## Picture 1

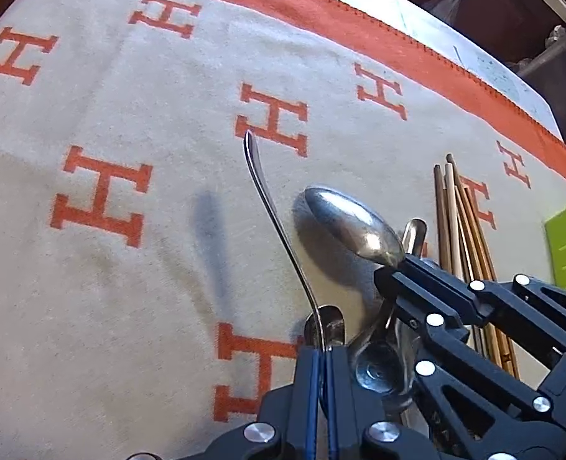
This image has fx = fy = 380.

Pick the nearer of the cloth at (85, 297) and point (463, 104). The cloth at (85, 297).
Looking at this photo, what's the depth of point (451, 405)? 12.5cm.
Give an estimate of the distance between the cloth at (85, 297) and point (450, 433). 15.4cm.
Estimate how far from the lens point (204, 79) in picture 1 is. 22.1cm.
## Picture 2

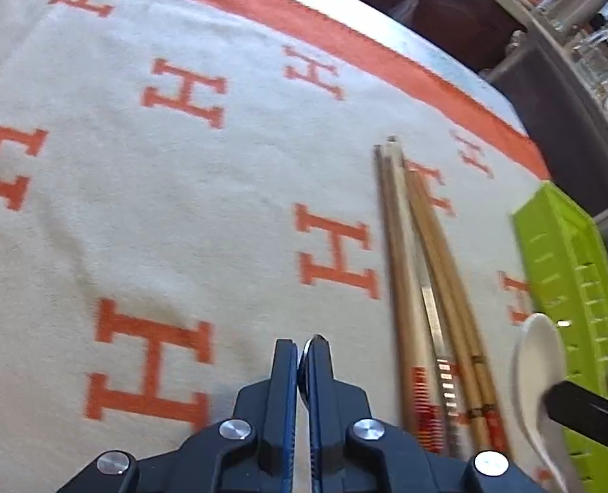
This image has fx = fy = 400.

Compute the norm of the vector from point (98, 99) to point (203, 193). 7.6cm.
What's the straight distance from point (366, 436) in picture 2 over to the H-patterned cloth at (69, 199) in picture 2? 14.2cm.
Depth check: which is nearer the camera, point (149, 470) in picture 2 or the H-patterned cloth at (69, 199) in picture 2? Point (149, 470) in picture 2.
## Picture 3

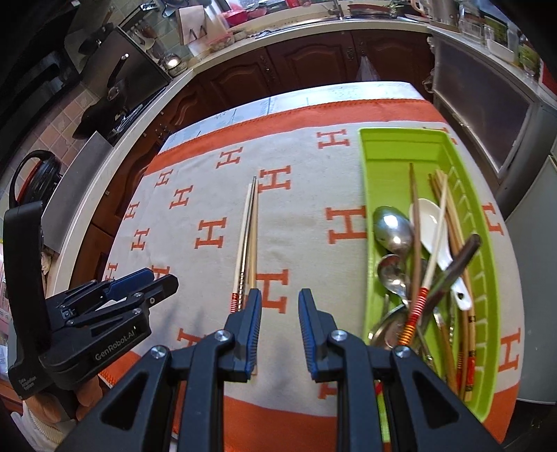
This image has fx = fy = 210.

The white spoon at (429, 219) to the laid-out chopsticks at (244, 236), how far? 20.7cm.
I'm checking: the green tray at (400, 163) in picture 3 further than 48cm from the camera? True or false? False.
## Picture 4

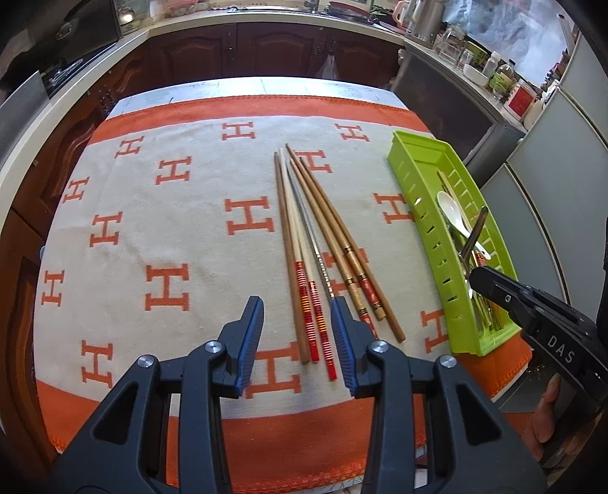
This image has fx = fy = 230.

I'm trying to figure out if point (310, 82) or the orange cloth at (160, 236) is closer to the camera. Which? The orange cloth at (160, 236).
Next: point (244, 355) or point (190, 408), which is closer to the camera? Point (190, 408).
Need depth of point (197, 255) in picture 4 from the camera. 20.8cm.
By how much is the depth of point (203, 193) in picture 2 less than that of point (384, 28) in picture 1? 15.5cm.
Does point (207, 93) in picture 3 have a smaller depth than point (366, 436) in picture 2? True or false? False.
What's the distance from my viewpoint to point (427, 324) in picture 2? 21.0cm.
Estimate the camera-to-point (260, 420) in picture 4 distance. 14.5cm.
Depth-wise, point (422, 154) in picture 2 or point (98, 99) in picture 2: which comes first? Point (98, 99) in picture 2.
